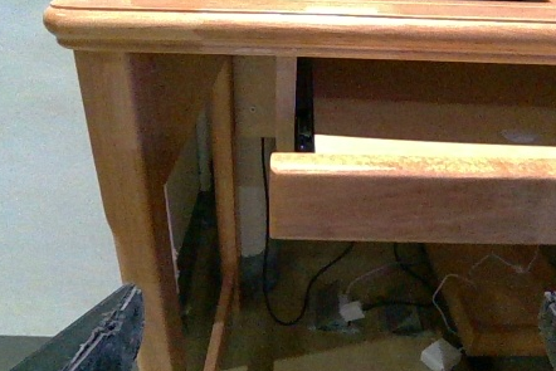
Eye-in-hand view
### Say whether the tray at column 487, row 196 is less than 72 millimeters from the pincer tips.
No

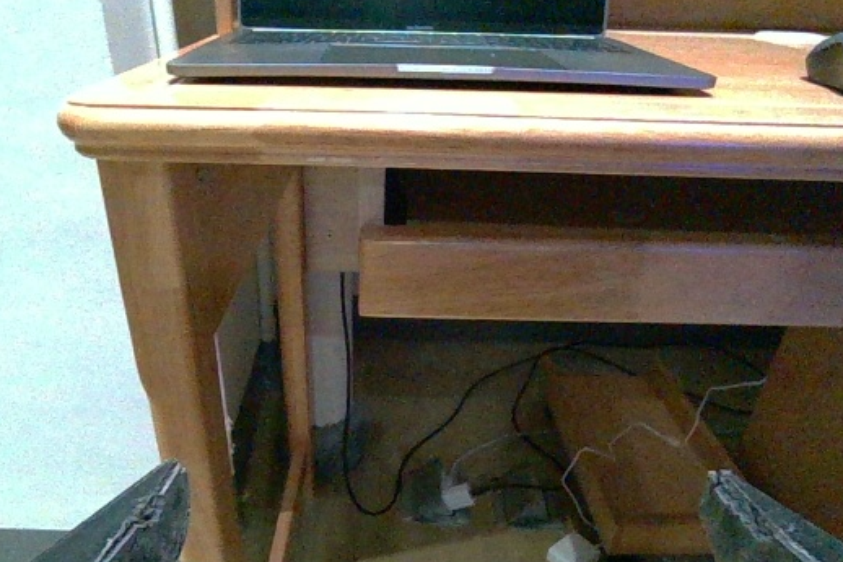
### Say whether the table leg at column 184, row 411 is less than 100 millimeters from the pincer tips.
No

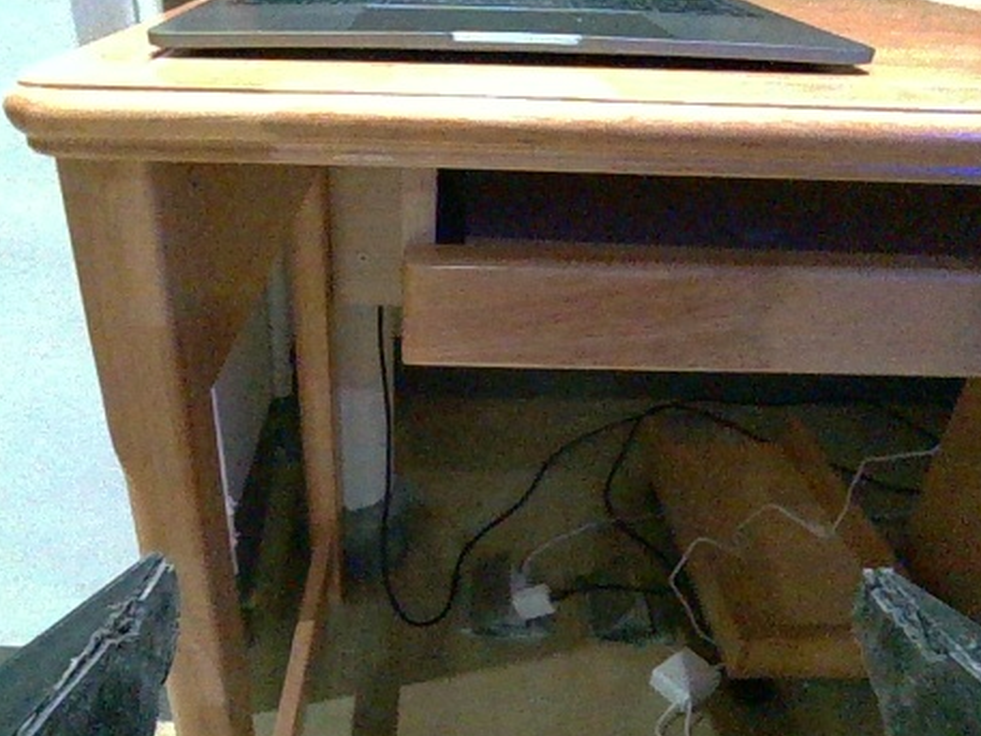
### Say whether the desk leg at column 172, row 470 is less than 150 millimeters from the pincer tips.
No

